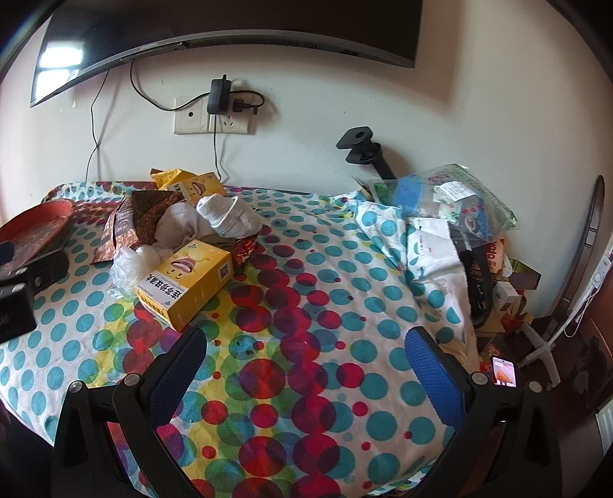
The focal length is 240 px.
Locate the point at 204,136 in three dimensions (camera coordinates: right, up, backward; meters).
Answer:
(-0.215, 0.262, -0.420)

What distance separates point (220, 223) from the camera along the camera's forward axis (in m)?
0.24

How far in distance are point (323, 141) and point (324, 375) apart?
0.44 meters

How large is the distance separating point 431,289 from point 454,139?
41.7 centimetres

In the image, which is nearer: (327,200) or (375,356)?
(375,356)

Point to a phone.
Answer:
(503, 372)

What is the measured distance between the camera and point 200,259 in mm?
206

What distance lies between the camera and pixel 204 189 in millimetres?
320

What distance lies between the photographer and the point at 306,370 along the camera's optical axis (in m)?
0.17

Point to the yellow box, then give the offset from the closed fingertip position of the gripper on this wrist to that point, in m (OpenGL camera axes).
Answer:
(183, 283), offset (-0.103, 0.017, -0.049)

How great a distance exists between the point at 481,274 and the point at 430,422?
270mm

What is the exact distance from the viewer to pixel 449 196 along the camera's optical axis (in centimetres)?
34.7

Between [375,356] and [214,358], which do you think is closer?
[214,358]

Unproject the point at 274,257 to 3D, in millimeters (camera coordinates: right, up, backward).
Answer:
(-38, 3, -284)

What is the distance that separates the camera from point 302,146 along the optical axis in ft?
1.48

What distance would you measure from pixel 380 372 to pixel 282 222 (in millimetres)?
261

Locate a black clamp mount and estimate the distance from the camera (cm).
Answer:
(363, 147), 39.1 cm

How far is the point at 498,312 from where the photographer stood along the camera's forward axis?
1.210 feet

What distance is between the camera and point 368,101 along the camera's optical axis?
0.40 meters

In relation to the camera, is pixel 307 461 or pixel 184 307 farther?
pixel 184 307
